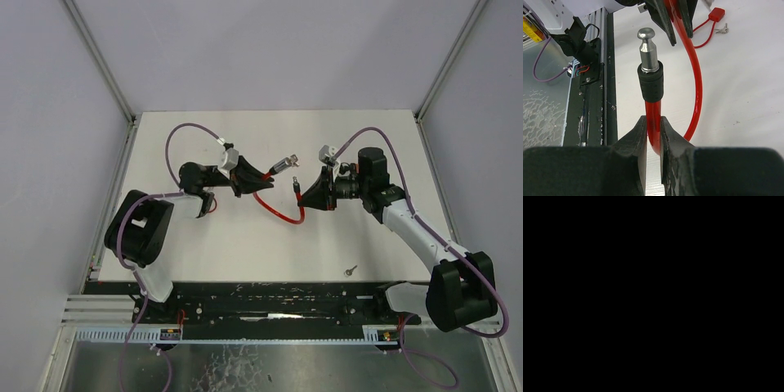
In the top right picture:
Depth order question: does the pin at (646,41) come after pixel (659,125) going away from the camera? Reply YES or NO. NO
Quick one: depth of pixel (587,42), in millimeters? about 588 millimeters
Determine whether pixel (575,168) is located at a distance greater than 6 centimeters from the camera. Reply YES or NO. NO
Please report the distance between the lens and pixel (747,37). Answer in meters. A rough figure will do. about 0.39 meters
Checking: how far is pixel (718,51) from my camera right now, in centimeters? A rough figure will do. about 40 centimeters
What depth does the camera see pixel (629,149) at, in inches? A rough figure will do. about 3 inches
